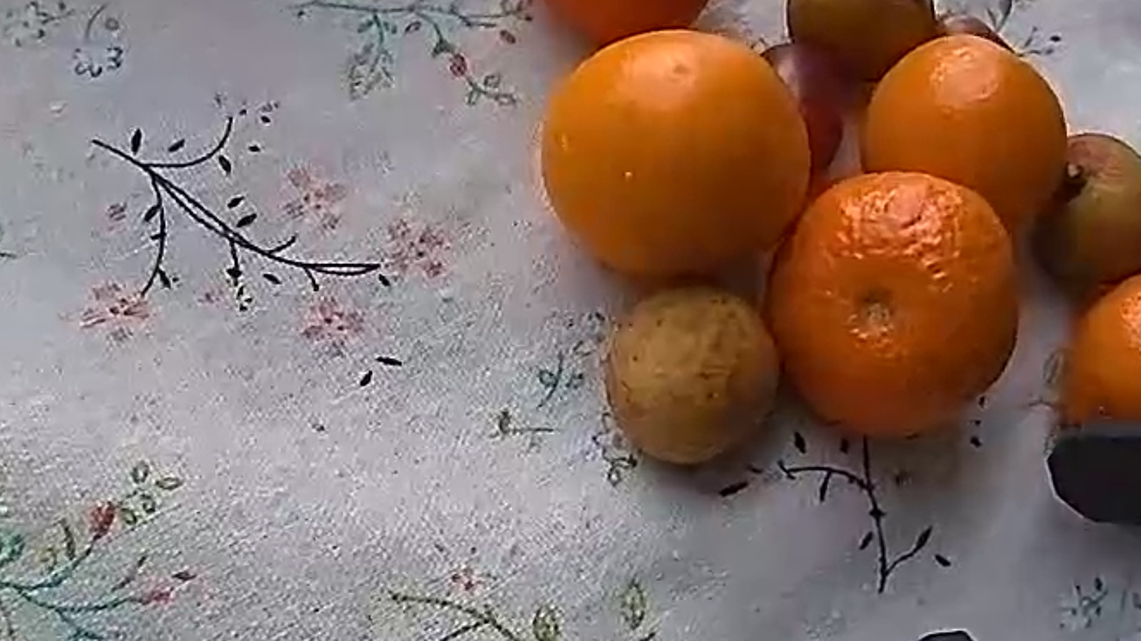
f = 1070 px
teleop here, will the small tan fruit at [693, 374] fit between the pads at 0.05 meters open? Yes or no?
yes

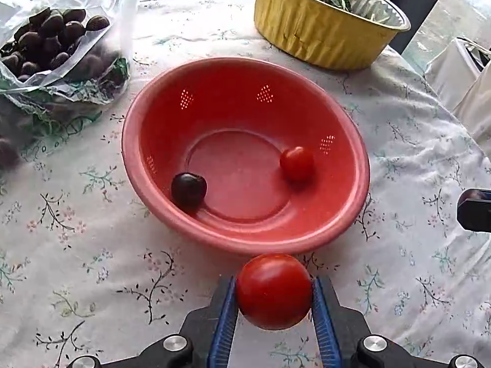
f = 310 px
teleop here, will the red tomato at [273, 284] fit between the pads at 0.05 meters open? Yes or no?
yes

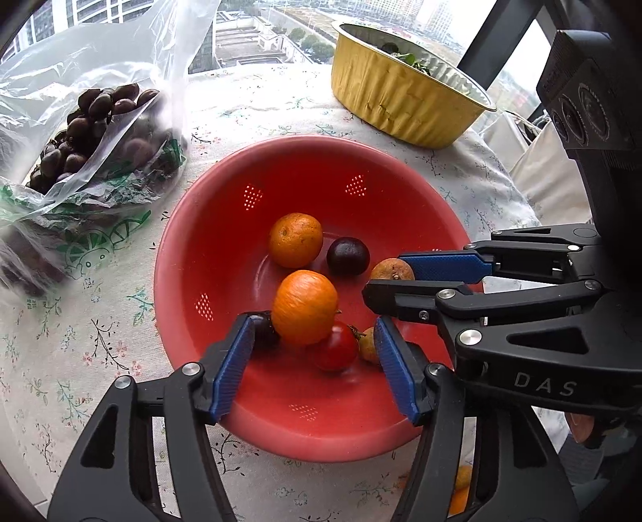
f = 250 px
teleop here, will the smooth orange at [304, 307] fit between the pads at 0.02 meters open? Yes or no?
no

